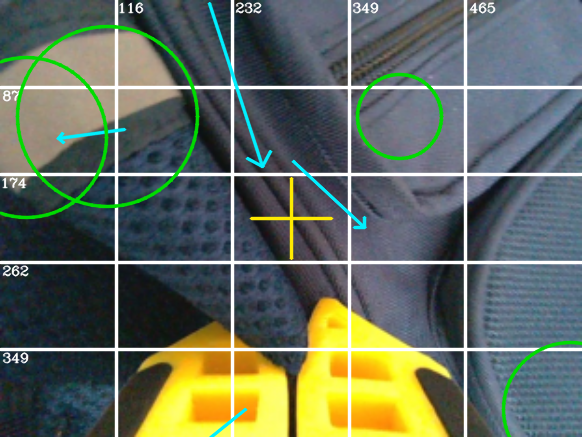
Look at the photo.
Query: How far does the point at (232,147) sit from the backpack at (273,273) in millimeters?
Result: ~33 millimetres.
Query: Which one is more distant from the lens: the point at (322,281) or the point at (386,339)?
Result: The point at (322,281).
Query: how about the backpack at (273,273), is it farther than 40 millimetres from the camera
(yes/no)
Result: Yes.
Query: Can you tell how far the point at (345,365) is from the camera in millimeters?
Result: ~70 millimetres.
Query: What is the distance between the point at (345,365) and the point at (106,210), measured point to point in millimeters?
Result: ~52 millimetres.
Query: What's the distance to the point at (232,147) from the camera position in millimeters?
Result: ~85 millimetres.
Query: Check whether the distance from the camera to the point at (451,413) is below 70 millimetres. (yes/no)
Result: Yes.
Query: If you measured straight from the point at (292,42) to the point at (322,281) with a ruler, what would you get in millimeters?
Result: ~60 millimetres.
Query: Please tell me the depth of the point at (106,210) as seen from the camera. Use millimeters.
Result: ~56 millimetres.
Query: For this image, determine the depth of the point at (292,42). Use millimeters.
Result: ~83 millimetres.
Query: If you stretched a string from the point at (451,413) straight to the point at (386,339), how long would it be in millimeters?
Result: ~23 millimetres.
